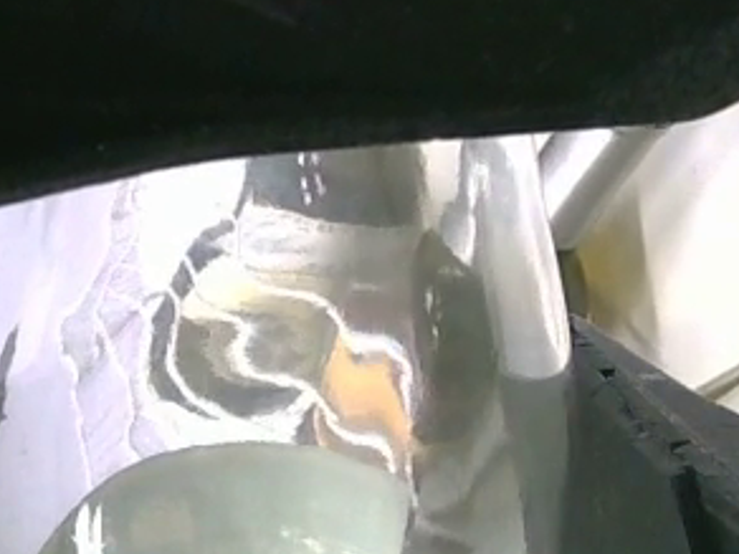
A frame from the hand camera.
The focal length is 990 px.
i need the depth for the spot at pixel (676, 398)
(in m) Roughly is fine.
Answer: The camera is 0.11 meters from the spot at pixel (676, 398).
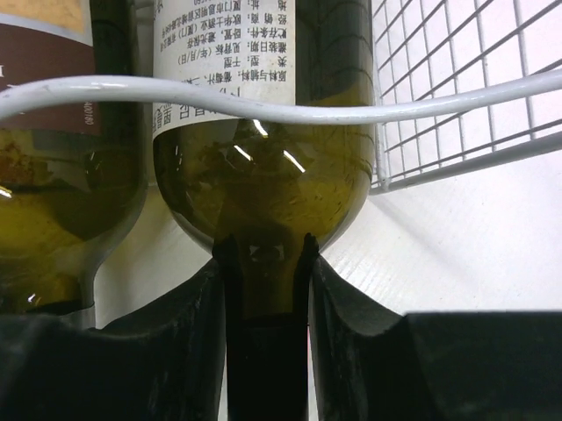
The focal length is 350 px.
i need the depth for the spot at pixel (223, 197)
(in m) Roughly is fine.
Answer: The camera is 0.10 meters from the spot at pixel (223, 197).
